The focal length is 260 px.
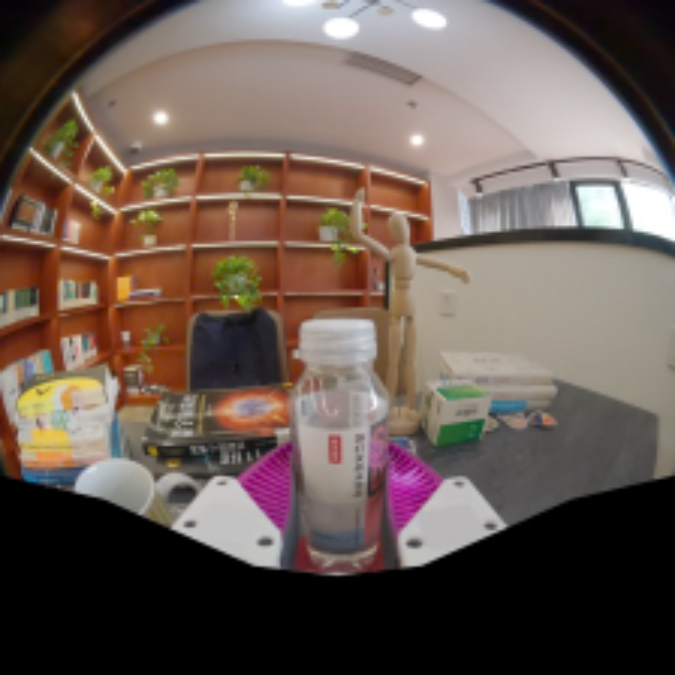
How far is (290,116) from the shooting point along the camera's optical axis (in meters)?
1.51

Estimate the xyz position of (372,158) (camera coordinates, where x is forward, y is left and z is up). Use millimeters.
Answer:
(2243, -339, 1830)

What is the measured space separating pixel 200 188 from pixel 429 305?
2.15m

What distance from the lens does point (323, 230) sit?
2.18m

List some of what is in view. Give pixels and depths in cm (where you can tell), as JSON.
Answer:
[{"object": "white cup", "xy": [116, 483]}, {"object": "dark table", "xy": [589, 453]}, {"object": "clear water bottle", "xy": [339, 423]}, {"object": "green-and-white box", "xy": [459, 411], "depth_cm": 32.1}]

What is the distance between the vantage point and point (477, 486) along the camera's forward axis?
0.23 m

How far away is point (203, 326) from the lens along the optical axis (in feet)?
2.78

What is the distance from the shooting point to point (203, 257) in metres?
2.01

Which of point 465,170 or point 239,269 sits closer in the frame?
point 239,269

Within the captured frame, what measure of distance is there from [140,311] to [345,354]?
2549mm

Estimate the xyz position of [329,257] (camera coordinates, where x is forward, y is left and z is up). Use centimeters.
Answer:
(240.4, 8.7, 73.7)

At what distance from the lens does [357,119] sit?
159.8cm

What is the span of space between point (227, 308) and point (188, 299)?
384mm

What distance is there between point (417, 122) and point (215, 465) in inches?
98.08

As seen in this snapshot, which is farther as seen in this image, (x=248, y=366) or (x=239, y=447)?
(x=248, y=366)

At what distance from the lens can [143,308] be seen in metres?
1.88

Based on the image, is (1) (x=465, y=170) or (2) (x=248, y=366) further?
(1) (x=465, y=170)

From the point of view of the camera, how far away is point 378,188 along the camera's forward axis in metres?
2.44
